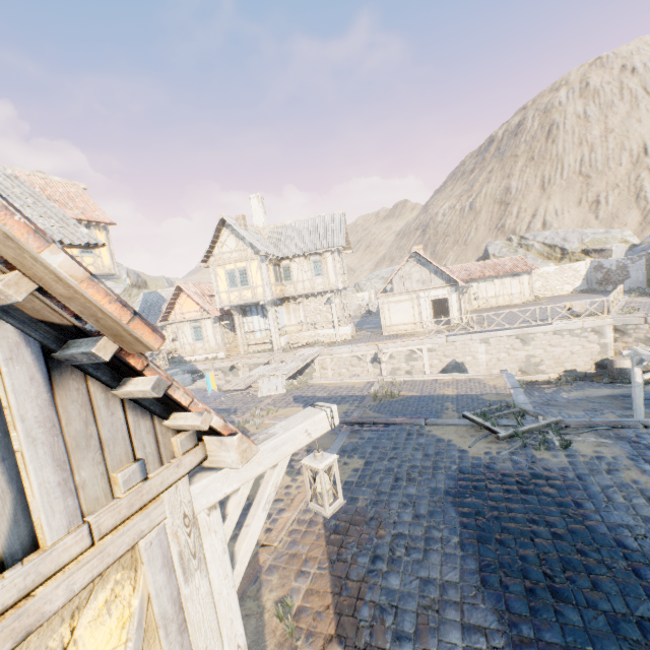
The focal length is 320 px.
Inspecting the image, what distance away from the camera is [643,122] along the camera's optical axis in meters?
58.5

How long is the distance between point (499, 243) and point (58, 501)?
48906mm

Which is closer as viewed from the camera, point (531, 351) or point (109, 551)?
point (109, 551)

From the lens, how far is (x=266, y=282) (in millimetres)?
22406

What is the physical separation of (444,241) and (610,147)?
3139 centimetres

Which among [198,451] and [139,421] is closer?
[139,421]

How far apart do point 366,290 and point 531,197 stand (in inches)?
1695

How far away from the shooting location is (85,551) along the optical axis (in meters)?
1.50

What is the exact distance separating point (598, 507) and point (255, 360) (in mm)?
20318

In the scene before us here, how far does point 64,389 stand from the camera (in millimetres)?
1531

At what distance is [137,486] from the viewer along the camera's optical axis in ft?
5.77

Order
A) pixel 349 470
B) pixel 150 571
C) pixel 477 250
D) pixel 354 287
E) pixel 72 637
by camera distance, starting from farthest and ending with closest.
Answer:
1. pixel 477 250
2. pixel 354 287
3. pixel 349 470
4. pixel 150 571
5. pixel 72 637

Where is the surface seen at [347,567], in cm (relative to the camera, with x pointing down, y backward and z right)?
(354, -475, 33)

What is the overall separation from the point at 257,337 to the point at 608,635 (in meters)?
23.6

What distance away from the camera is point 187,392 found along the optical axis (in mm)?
1929

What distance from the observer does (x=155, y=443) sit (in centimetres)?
195

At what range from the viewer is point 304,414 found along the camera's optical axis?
3.06 metres

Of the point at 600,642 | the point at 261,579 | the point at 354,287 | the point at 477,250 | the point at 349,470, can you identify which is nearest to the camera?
the point at 600,642

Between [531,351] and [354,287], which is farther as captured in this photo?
[354,287]

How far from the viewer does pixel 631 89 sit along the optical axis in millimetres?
64000

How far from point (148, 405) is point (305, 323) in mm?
24181

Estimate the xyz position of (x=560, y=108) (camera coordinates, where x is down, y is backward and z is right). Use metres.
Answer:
(-48.45, -72.62, 52.54)

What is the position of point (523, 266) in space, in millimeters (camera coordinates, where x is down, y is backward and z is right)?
(-5503, -30625, 18710)
